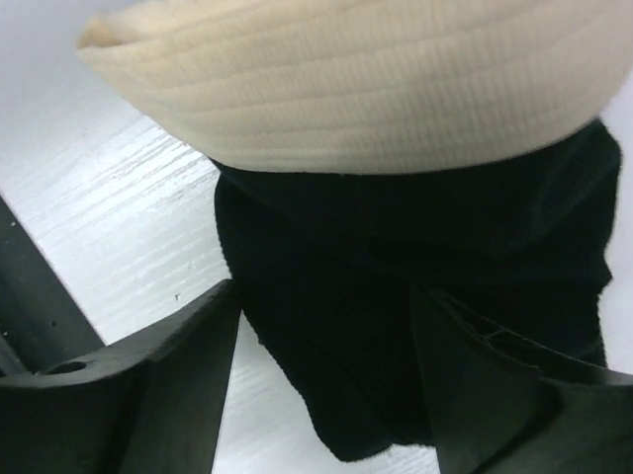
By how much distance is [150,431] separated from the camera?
7.6 cm

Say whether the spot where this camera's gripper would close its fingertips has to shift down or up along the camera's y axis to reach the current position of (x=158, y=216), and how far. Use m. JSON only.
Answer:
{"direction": "up", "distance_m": 0.024}

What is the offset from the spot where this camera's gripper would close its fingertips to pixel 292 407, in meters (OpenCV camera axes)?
(-0.012, 0.048, 0.013)

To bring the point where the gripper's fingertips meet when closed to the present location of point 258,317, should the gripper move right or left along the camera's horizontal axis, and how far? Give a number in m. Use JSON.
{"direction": "left", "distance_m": 0.023}

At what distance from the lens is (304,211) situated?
138 millimetres

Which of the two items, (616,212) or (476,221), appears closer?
(476,221)

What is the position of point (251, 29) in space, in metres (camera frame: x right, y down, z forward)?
(-0.017, -0.054, 0.112)

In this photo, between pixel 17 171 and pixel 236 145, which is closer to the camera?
pixel 236 145

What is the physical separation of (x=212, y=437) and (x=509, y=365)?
0.080 m

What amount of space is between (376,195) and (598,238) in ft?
0.260

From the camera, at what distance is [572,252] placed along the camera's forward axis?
140 mm

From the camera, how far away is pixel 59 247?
15.4 centimetres

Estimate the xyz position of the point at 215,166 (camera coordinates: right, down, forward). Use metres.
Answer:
(-0.035, -0.024, 0.149)

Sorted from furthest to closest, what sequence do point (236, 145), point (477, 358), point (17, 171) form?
point (17, 171)
point (236, 145)
point (477, 358)

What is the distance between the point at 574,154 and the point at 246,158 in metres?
0.103

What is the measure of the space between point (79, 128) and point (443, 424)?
0.147 meters

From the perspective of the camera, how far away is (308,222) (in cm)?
13.9

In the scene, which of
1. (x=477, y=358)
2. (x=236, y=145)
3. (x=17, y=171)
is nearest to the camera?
(x=477, y=358)

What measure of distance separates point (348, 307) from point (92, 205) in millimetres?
97

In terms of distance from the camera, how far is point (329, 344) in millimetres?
150

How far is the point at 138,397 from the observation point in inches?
2.82

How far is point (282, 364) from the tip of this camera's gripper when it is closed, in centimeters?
3.3

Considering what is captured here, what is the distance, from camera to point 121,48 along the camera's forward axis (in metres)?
0.119

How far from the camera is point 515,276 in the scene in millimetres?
138

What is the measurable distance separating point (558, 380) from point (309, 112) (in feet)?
0.288

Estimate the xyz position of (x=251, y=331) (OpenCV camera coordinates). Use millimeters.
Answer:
(-24, 35, 159)
